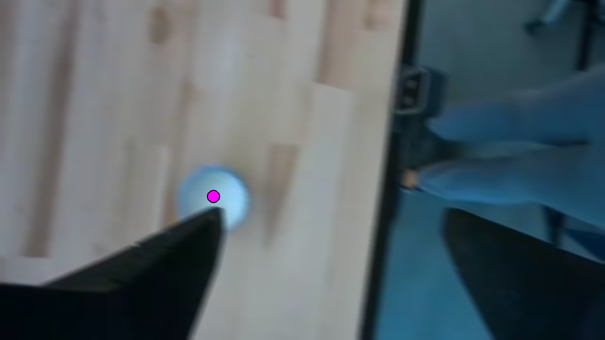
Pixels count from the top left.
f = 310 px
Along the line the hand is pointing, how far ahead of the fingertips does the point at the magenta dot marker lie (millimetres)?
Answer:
165 millimeters.
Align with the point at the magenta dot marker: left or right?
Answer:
Left.
